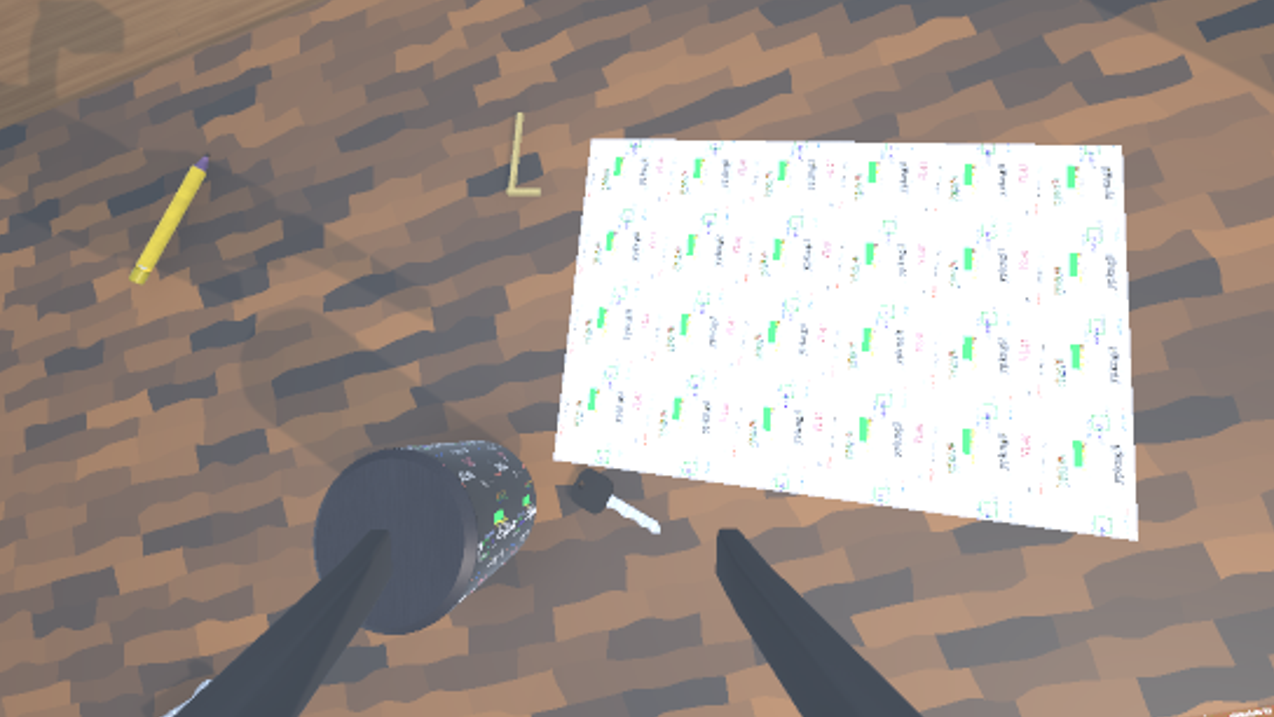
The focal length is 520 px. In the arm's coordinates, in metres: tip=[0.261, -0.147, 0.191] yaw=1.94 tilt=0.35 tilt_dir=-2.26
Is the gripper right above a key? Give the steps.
Key: at (603, 497)
Spot straight below the gripper: (603, 493)
Gap right in the picture ~ 0.000 m
Gap up in the picture ~ -0.003 m
Picture right, in the arm's axes = (cos(yaw), sin(yaw)) = (cos(1.94), sin(1.94)) = (-0.361, 0.933)
Picture up, in the arm's axes = (-sin(yaw), cos(yaw)) = (-0.933, -0.361)
Move = gap right * picture right + gap up * picture up = 0.000 * (-0.361, 0.933) + (-0.003) * (-0.933, -0.361) = (0.003, 0.001) m
New position = tip + move = (0.261, -0.147) + (0.003, 0.001) = (0.264, -0.146) m
Distance to move = sqrt(0.003**2 + 0.001**2) = 0.003 m
Lined up (within 0.02 m)? 0.003 < 0.02, so yes
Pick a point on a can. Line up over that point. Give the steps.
Can: at (429, 523)
Spot straight below the gripper: (603, 493)
Gap right in the picture ~ -0.059 m
Gap up in the picture ~ 0.000 m
Picture right, in the arm's axes = (cos(yaw), sin(yaw)) = (cos(1.94), sin(1.94)) = (-0.361, 0.933)
Picture up, in the arm's axes = (-sin(yaw), cos(yaw)) = (-0.933, -0.361)
Move = gap right * picture right + gap up * picture up = -0.059 * (-0.361, 0.933) + 0.000 * (-0.933, -0.361) = (0.021, -0.055) m
New position = tip + move = (0.261, -0.147) + (0.021, -0.055) = (0.282, -0.202) m
Distance to move = sqrt(0.021**2 + (-0.055)**2) = 0.059 m
Lined up before moving (within 0.02 m)? 0.059 >= 0.02, so no
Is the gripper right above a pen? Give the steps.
Pen: at (169, 221)
Spot straight below the gripper: (603, 493)
Gap right in the picture ~ -0.320 m
Gap up in the picture ~ 0.192 m
Picture right, in the arm's axes = (cos(yaw), sin(yaw)) = (cos(1.94), sin(1.94)) = (-0.361, 0.933)
Picture up, in the arm's axes = (-sin(yaw), cos(yaw)) = (-0.933, -0.361)
Move = gap right * picture right + gap up * picture up = -0.320 * (-0.361, 0.933) + 0.192 * (-0.933, -0.361) = (-0.064, -0.368) m
New position = tip + move = (0.261, -0.147) + (-0.064, -0.368) = (0.197, -0.515) m
Distance to move = sqrt((-0.064)**2 + (-0.368)**2) = 0.374 m
Lined up (within 0.02 m)? 0.374 >= 0.02, so no
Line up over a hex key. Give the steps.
Hex key: at (516, 158)
Spot straight below the gripper: (603, 493)
Gap right in the picture ~ -0.055 m
Gap up in the picture ~ 0.216 m
Picture right, in the arm's axes = (cos(yaw), sin(yaw)) = (cos(1.94), sin(1.94)) = (-0.361, 0.933)
Picture up, in the arm's axes = (-sin(yaw), cos(yaw)) = (-0.933, -0.361)
Move = gap right * picture right + gap up * picture up = -0.055 * (-0.361, 0.933) + 0.216 * (-0.933, -0.361) = (-0.182, -0.129) m
New position = tip + move = (0.261, -0.147) + (-0.182, -0.129) = (0.079, -0.276) m
Distance to move = sqrt((-0.182)**2 + (-0.129)**2) = 0.223 m
Lined up before moving (within 0.02 m)? 0.223 >= 0.02, so no
